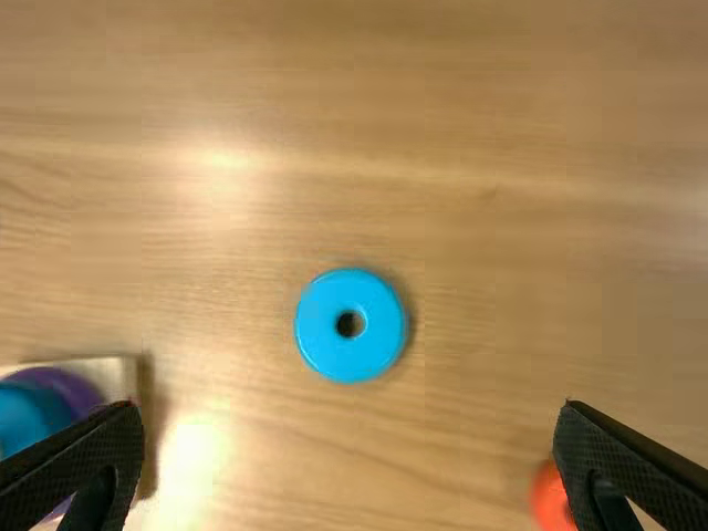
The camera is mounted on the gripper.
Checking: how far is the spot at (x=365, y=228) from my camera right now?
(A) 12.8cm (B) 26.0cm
(B)
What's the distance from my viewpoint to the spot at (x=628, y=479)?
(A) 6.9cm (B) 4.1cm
(A)
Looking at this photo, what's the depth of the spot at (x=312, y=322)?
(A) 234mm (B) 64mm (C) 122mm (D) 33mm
(A)
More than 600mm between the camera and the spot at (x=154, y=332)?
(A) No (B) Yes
(A)
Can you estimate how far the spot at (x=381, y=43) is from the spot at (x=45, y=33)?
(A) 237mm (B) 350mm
(A)
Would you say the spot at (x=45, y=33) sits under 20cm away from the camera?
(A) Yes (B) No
(B)
